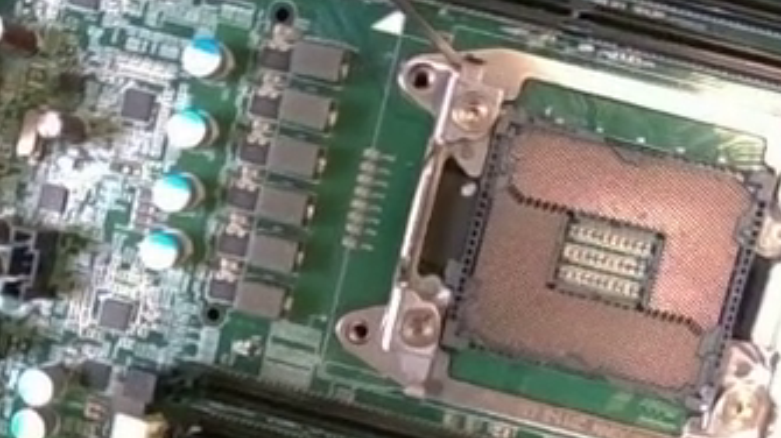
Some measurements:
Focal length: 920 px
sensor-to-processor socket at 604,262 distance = 19.7 cm.
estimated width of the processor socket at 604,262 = 5.9 cm.
